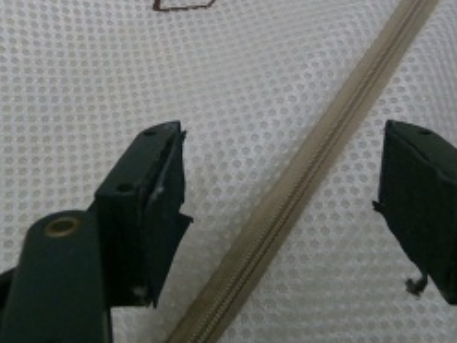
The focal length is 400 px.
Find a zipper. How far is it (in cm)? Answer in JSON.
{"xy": [227, 290], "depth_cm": 11.4}
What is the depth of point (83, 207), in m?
0.117
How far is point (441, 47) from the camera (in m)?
0.176
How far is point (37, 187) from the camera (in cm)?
12.5
